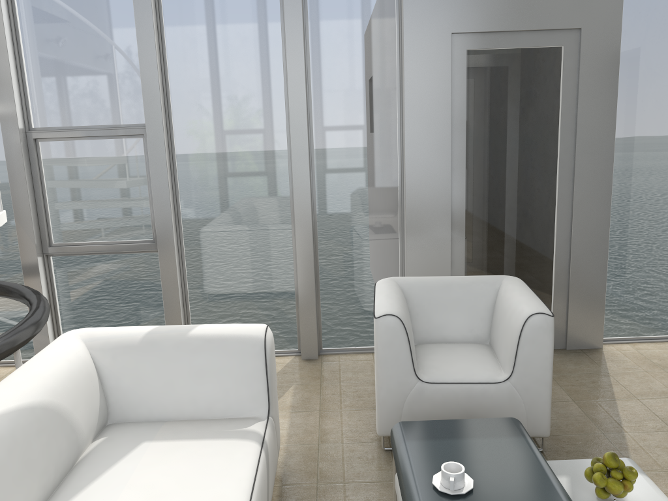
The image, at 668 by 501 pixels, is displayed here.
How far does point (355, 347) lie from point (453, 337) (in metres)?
1.07

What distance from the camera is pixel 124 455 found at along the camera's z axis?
2148 mm

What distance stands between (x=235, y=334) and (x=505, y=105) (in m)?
2.32

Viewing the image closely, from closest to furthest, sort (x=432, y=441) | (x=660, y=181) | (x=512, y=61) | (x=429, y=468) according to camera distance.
1. (x=429, y=468)
2. (x=432, y=441)
3. (x=512, y=61)
4. (x=660, y=181)

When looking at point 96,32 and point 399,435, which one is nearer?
point 399,435

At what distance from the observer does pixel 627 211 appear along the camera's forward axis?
3.91 m

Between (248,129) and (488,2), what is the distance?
1686mm

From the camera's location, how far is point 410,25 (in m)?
3.55

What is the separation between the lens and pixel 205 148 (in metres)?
3.81

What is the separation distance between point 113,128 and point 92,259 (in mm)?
902

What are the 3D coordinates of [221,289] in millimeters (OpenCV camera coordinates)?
(-778, 269, 4002)

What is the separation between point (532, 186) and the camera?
3792mm

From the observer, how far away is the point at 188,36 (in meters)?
3.67

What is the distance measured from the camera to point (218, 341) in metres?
2.46

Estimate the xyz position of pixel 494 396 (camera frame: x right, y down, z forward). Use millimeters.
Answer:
(749, 682, 2693)

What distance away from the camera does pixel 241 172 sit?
384cm

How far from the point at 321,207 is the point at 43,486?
2.43 m

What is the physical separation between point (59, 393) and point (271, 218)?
6.67 feet

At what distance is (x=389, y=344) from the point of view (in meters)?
2.68

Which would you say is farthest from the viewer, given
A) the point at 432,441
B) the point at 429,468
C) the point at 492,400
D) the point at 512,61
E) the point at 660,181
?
the point at 660,181

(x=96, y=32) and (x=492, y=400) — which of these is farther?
(x=96, y=32)

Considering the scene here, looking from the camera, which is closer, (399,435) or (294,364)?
(399,435)

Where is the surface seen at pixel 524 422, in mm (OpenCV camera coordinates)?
(889, 803, 2703)
